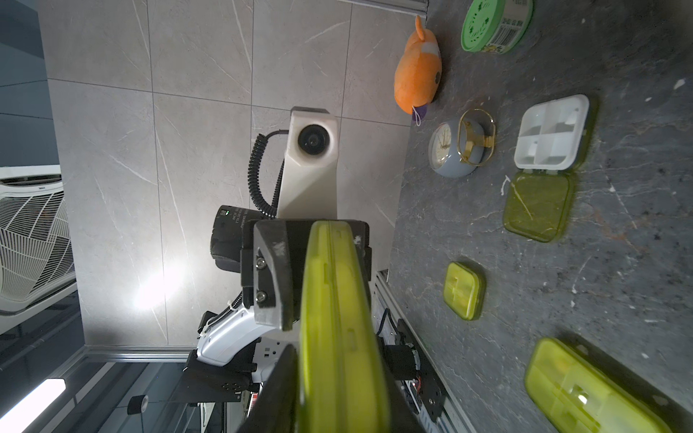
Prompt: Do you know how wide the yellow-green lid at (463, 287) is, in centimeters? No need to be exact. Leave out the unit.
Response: 6

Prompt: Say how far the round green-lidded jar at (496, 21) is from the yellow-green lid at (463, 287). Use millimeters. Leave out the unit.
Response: 336

